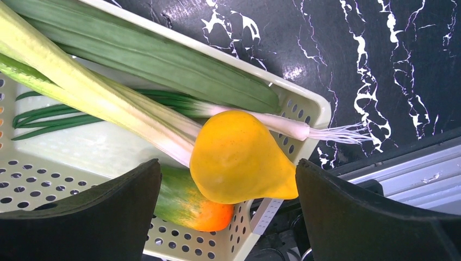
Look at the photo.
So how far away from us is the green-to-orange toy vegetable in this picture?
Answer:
24.7 cm.
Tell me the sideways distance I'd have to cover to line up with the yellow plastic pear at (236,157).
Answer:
Right by 0.6 cm.
